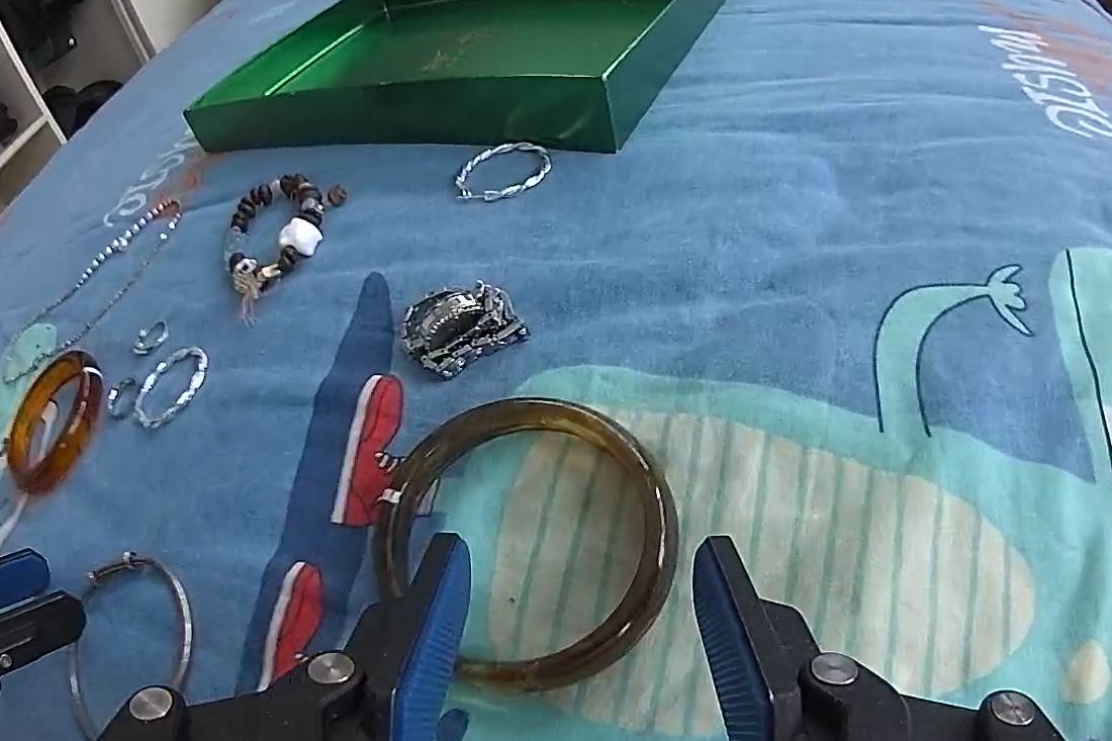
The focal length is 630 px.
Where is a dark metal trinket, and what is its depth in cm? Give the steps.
Pixel: (452, 329)
Edge pixels: (408, 353), (509, 300)
Size in pixels = sqrt((509 - 408)**2 + (353 - 300)**2) = 114 px
Physical size ~ 3.5 cm
Depth = focal length * physical size / size in pixels = 630 * 3.5 / 114 = 19.3 cm
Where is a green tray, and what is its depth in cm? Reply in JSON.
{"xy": [553, 50], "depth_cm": 31.5}
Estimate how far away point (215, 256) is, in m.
0.260
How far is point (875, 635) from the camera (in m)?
0.119
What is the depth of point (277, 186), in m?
0.267
